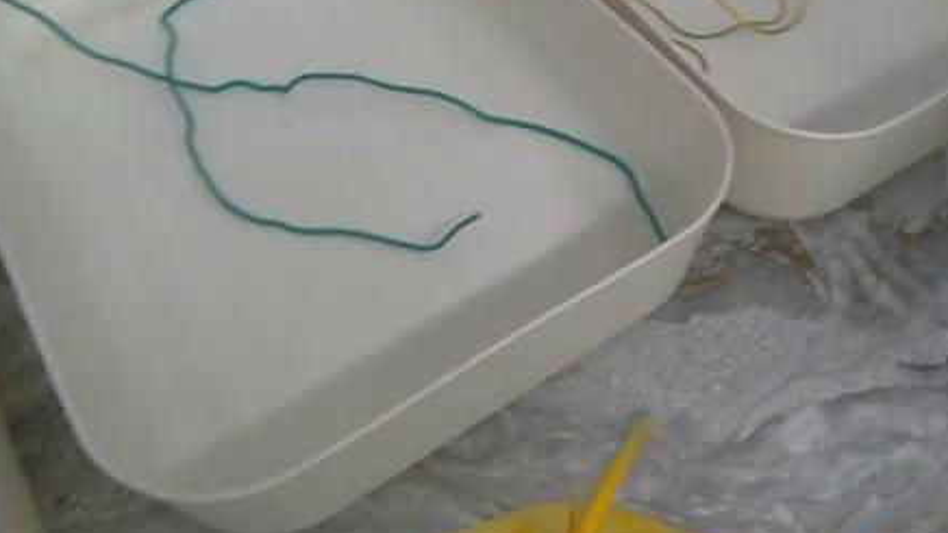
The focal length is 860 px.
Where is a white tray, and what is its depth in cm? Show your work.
Pixel: (248, 373)
Edge pixels: (5, 258), (609, 11)
Span in pixels = sqrt((609 - 5)^2 + (258 - 11)^2) = 653 px
Actual span: about 25.2 cm
Distance = focal length * actual span / span in pixels = 860 * 25.2 / 653 = 33.2 cm
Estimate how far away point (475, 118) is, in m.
0.432
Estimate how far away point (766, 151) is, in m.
0.349
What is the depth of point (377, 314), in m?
0.368
